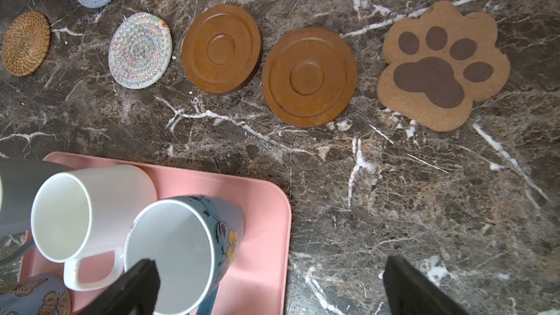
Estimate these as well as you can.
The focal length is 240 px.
* **range to the paw-shaped coaster at <448, 69> from gripper tips (cm):** 26.0
* **finger-to-light blue mug at <187, 230> gap (cm):** 19.0
* **the wooden disc at <310, 64> lateral offset from the jaws (cm; count right as positive):** 4.9
* **fingertips to the wooden disc at <310, 64> along approach axis (cm):** 22.0
* **wrist cam up-down from the gripper axis to the wooden disc at <310, 64> (cm; count up as positive):** 3.1
